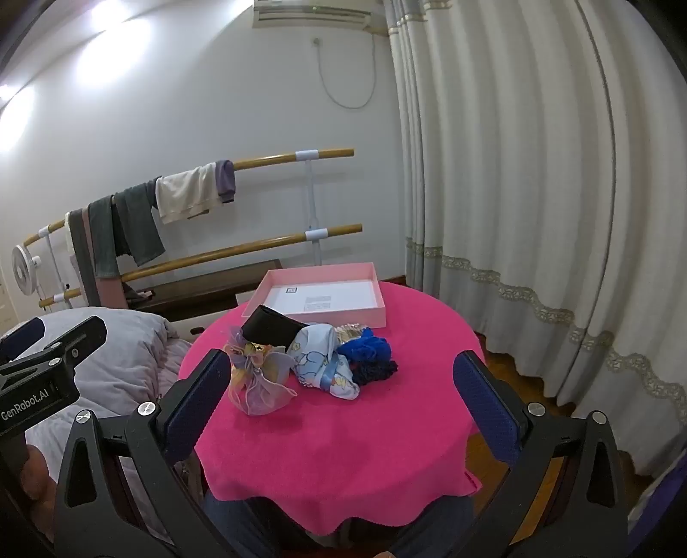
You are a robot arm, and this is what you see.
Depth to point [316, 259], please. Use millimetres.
About 1723 millimetres
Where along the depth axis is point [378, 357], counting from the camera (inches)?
About 15.3 inches
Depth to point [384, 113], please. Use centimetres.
About 171.9 centimetres
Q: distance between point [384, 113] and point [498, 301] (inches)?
About 61.4 inches
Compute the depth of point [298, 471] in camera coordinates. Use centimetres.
About 25.4 centimetres
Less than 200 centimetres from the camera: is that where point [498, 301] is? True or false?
True
